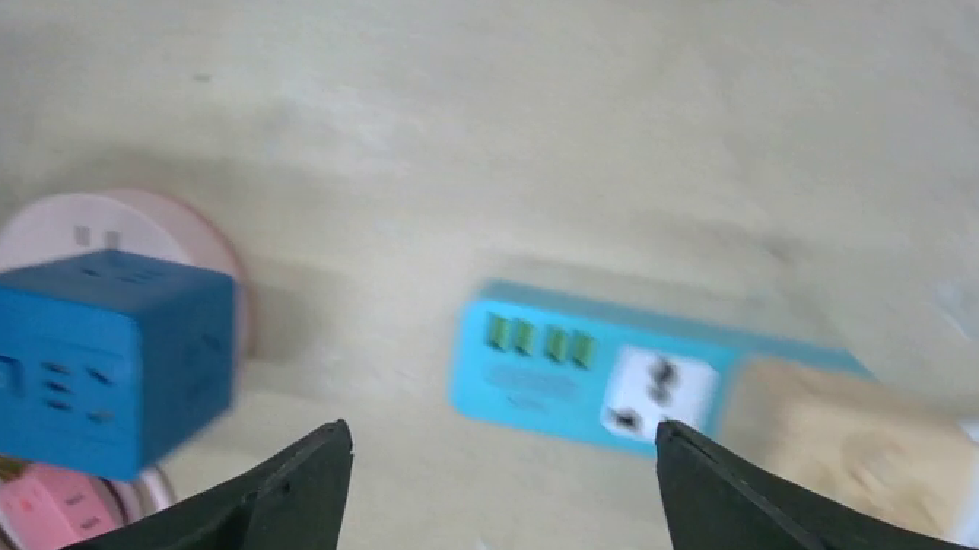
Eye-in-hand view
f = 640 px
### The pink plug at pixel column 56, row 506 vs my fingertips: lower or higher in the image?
Lower.

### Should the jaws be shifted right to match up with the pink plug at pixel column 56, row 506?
Nope.

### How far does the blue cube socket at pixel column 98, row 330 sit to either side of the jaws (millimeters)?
122 millimeters to the left.

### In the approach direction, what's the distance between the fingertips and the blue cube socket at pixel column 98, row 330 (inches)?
1.9 inches.

